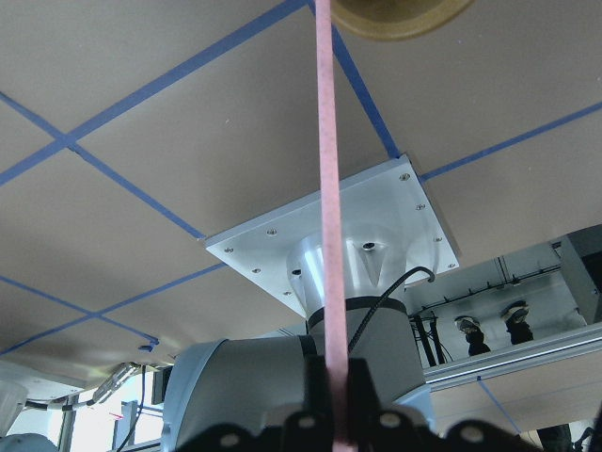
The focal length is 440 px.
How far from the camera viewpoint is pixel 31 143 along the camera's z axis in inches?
14.72

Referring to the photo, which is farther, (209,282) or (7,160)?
(209,282)

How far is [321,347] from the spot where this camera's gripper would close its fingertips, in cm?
30.5

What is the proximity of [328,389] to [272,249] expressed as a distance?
40.2cm

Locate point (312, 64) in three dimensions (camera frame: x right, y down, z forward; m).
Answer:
(0.008, -0.127, 0.344)

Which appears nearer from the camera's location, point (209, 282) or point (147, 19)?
point (147, 19)

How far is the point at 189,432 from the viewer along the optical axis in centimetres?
38.7

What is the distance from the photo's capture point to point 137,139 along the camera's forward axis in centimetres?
38.5

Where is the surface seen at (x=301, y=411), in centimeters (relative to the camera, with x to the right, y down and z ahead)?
(0.0, 4.9, 11.7)

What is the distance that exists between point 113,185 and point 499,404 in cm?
138.0

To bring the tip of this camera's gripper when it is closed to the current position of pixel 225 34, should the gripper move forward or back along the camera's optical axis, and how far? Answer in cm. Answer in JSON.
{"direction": "forward", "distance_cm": 15.6}

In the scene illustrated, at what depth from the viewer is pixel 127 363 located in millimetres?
804

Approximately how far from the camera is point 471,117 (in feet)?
1.343

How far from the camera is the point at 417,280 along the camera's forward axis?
2.038ft

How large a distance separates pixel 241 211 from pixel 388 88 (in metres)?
0.206

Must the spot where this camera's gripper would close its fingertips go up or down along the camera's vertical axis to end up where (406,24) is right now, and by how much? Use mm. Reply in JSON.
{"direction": "up", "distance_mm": 156}

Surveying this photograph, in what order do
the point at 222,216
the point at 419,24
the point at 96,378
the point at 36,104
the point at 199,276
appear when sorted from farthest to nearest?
the point at 96,378 > the point at 199,276 > the point at 222,216 > the point at 36,104 > the point at 419,24

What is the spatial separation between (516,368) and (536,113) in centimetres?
89.0

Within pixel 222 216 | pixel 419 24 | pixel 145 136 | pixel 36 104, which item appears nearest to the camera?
pixel 419 24

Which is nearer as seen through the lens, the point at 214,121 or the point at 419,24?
the point at 419,24

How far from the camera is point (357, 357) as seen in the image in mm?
437

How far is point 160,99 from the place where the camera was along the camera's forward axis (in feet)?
1.162

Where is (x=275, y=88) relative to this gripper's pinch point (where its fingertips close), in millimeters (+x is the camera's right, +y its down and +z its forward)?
(-35, -170, 198)

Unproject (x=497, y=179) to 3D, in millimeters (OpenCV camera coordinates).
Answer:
(217, -52, 488)

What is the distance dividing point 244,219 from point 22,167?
0.716 feet

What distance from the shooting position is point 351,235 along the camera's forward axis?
508mm

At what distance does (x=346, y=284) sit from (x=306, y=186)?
0.384 feet
